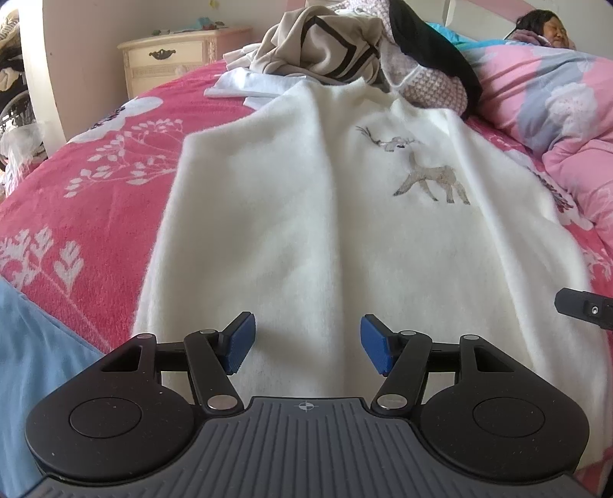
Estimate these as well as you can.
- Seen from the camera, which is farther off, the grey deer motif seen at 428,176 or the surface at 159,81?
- The surface at 159,81
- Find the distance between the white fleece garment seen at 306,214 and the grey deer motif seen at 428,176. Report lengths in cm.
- About 16.9 centimetres
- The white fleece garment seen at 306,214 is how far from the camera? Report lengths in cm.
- About 22.5 centimetres
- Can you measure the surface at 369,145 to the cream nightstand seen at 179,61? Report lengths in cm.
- About 110.0 centimetres
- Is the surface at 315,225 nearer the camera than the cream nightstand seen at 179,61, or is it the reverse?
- The surface at 315,225
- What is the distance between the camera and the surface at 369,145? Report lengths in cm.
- About 34.0 centimetres
